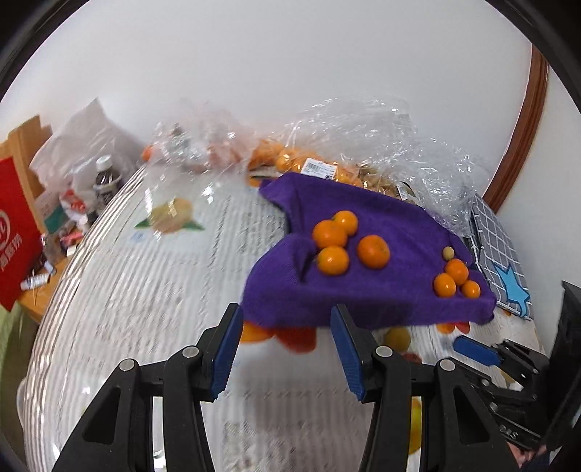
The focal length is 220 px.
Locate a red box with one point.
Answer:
(14, 232)

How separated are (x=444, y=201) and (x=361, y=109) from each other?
9.65 inches

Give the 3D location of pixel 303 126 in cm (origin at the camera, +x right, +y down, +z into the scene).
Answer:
(3.1, -23.4, 37.2)

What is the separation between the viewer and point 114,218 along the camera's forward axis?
0.746ft

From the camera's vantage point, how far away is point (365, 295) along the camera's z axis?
0.185 meters

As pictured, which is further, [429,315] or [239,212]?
[239,212]

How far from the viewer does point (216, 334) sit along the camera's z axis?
8.8cm

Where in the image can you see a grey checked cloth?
(501, 255)

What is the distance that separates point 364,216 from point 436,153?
20.9 centimetres

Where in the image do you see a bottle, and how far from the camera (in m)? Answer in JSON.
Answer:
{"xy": [106, 178], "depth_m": 0.272}

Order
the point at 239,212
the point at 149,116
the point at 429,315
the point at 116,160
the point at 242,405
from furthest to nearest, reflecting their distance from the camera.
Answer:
the point at 149,116 → the point at 116,160 → the point at 239,212 → the point at 429,315 → the point at 242,405

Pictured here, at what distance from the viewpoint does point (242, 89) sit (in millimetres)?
356

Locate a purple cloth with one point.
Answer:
(365,291)

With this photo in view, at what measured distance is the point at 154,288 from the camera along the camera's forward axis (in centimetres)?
18.2

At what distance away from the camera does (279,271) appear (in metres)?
0.184

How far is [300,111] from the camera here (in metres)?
0.360

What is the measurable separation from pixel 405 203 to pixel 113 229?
1.468 feet

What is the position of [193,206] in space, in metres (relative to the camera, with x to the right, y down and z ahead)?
(-0.123, -0.060, 0.272)

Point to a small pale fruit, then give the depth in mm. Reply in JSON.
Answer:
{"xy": [448, 253], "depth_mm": 307}

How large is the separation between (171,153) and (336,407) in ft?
1.111

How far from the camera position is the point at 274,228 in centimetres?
27.9

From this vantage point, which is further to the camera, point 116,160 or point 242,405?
point 116,160
